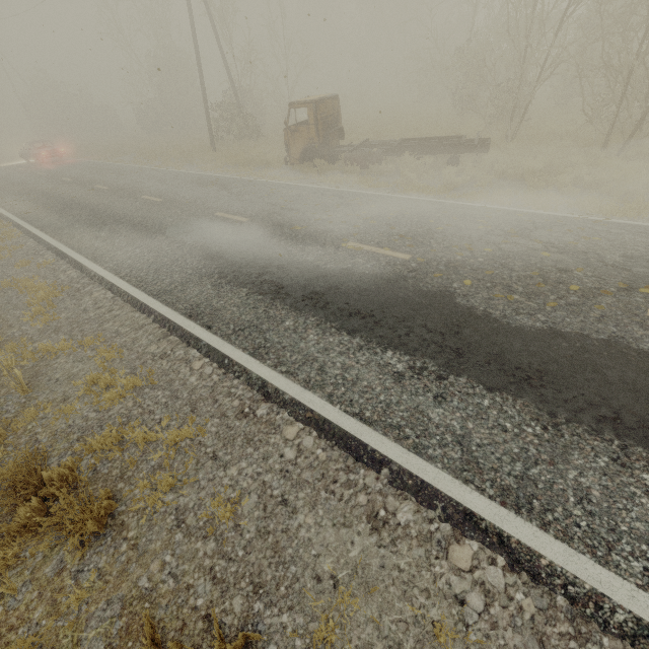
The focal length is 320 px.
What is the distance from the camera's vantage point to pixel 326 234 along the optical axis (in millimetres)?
7629

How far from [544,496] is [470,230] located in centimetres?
561

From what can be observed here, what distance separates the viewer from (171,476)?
355 centimetres

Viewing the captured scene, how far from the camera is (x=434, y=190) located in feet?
32.6

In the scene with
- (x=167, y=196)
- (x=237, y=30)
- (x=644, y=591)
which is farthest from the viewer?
(x=237, y=30)

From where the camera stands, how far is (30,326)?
6.42 meters

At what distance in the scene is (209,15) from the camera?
18344 millimetres

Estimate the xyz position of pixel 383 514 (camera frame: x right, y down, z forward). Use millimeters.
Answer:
(547, 1753, 2992)

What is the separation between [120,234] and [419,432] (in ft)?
32.7

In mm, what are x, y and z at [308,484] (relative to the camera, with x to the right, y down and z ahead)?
(-160, 1629, 3311)

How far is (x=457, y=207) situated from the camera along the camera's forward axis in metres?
8.34

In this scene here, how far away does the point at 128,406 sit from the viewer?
14.6ft

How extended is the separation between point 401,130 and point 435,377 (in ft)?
63.3

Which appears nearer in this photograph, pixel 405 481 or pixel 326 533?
pixel 326 533

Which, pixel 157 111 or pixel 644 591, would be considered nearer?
pixel 644 591

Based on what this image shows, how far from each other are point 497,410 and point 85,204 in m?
15.7

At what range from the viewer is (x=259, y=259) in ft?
23.1

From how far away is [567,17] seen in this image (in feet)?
35.2

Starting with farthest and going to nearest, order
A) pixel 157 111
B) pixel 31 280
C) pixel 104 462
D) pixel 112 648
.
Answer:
1. pixel 157 111
2. pixel 31 280
3. pixel 104 462
4. pixel 112 648

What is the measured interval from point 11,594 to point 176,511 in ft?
4.67

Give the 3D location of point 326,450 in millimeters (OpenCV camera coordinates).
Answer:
(17, 1381, 3549)

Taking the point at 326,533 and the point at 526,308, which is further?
the point at 526,308
